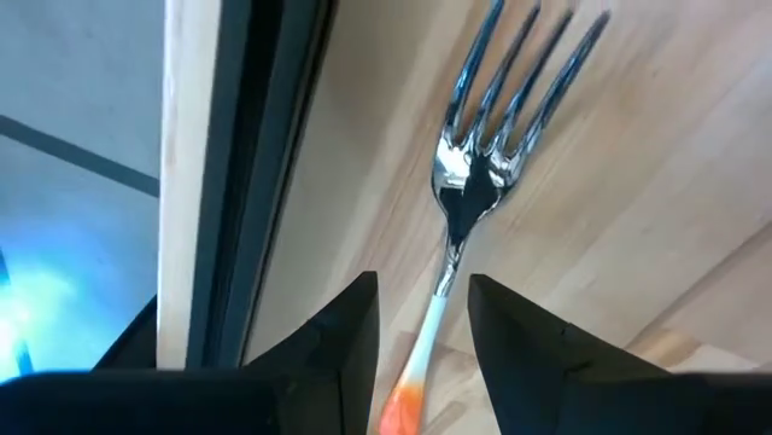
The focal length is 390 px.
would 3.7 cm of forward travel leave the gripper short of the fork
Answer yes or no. No
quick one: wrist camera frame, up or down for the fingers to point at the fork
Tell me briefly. Shift up, then it points at the fork.
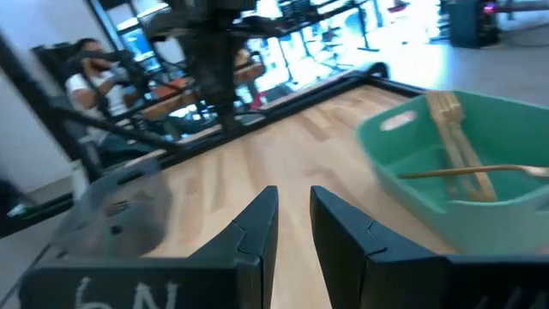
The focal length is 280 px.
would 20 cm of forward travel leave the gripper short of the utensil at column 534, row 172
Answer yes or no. No
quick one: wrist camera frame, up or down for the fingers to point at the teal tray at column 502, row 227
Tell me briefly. Shift down, then it points at the teal tray.
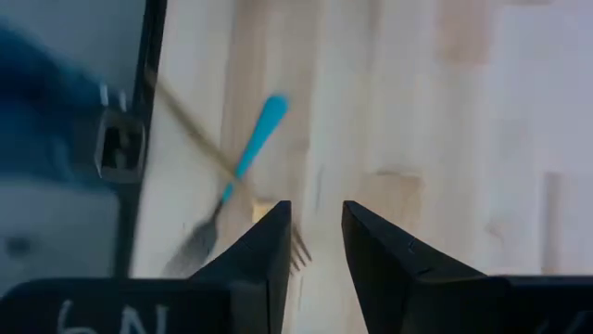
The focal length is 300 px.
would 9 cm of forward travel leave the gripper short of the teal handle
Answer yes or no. Yes
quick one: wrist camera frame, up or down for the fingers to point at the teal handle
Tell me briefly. Shift up, then it points at the teal handle.
